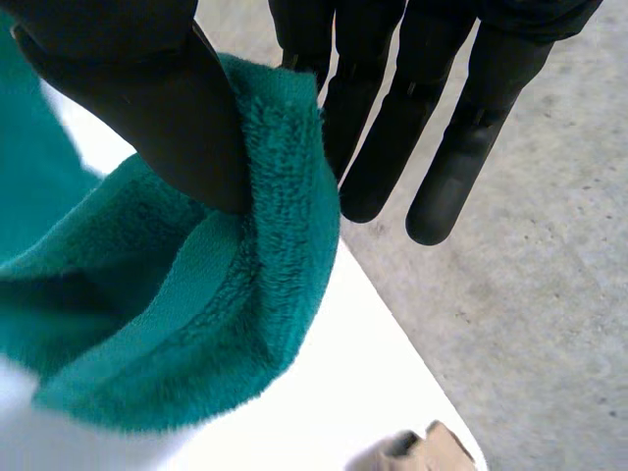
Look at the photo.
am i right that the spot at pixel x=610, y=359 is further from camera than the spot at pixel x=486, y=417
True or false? false
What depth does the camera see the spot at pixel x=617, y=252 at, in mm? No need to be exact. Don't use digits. five hundred fifty-two millimetres
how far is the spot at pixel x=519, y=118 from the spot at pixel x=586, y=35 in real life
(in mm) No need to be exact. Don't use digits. one hundred thirty-two millimetres
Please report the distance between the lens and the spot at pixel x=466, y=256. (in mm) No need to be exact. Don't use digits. six hundred forty-eight millimetres
